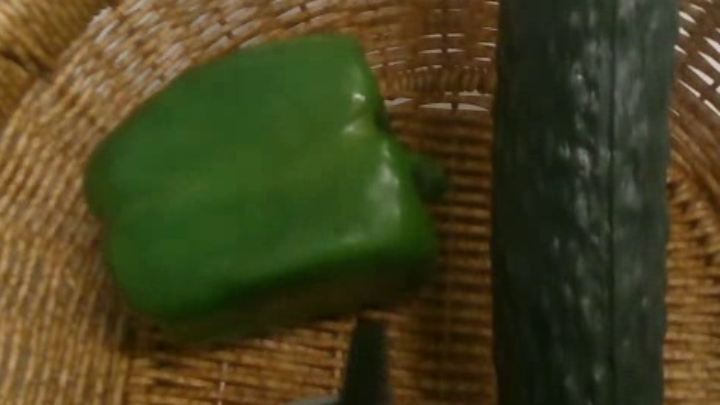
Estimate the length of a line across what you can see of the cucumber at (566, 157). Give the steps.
Actual span ≈ 3.6 cm
Opposite edges: (495, 154), (669, 162)
Span in the image = √((669 − 495)² + (162 − 154)²) = 174 px
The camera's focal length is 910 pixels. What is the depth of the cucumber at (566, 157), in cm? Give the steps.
Depth = focal length × actual span ÷ span in the image = 910 × 3.6 ÷ 174 = 18.8 cm
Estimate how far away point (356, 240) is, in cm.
21.6
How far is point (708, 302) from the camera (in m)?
0.26
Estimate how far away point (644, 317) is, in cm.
18.7
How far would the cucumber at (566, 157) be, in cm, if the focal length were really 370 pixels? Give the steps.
Depth = focal length × actual span ÷ span in the image = 370 × 3.6 ÷ 174 = 7.7 cm
